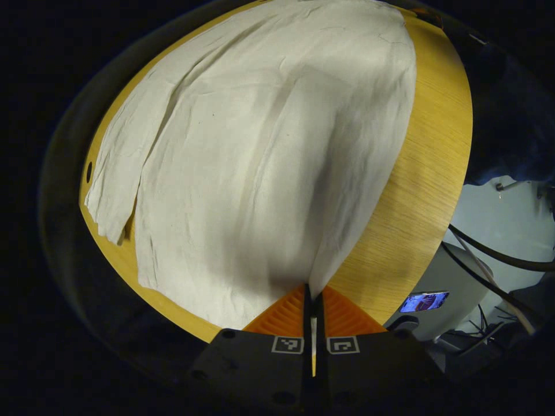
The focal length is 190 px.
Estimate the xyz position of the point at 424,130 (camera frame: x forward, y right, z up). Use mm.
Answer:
(100, 111, 72)

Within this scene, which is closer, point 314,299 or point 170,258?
point 314,299

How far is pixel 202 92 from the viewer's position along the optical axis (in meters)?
0.145

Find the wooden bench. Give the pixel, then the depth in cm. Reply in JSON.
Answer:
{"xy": [424, 191], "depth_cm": 10.8}

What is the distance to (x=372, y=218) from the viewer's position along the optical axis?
12.1 centimetres

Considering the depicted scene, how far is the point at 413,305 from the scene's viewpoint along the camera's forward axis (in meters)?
0.334

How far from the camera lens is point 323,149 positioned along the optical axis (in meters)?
0.125

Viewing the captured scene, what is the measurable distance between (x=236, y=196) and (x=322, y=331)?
122 millimetres

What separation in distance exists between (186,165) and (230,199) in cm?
6.2

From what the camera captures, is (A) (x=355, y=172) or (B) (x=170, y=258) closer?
(A) (x=355, y=172)

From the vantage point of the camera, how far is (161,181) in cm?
16.7

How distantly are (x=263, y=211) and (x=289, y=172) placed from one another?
0.038 meters

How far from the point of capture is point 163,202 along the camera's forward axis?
0.170 meters

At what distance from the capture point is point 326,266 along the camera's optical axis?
12.8 cm

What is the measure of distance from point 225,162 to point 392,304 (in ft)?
0.684

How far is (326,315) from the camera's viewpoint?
0.089 m

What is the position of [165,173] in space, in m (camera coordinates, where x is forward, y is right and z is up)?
(0.165, -0.119, 0.040)
